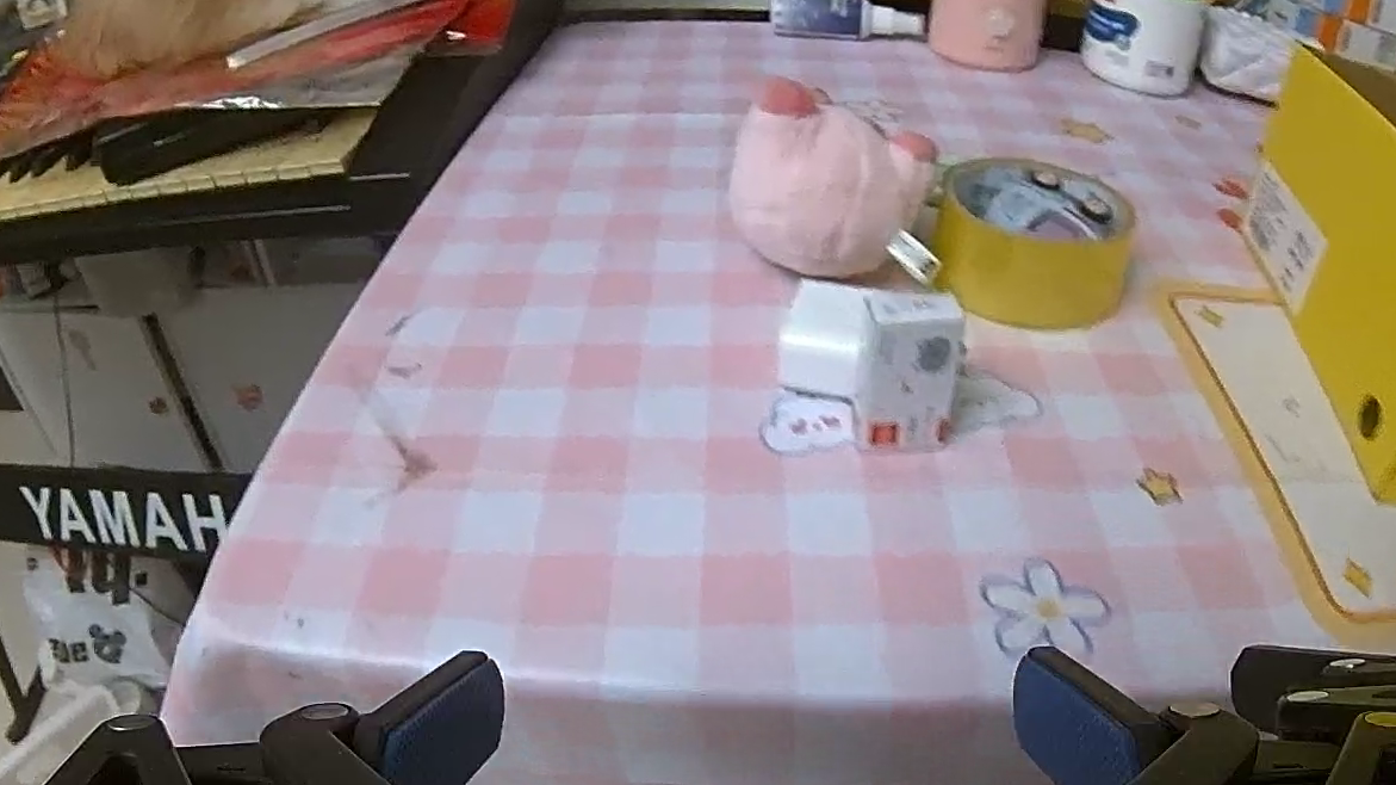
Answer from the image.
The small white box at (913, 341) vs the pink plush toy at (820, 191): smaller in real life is the small white box.
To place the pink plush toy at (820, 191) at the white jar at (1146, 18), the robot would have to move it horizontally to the right in the image.
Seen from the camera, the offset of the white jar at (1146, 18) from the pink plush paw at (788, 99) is 28cm right, 19cm up and 24cm forward.
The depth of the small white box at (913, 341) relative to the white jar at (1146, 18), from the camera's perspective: closer.
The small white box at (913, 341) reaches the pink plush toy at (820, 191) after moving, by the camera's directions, 3cm left, 7cm up and 6cm forward.
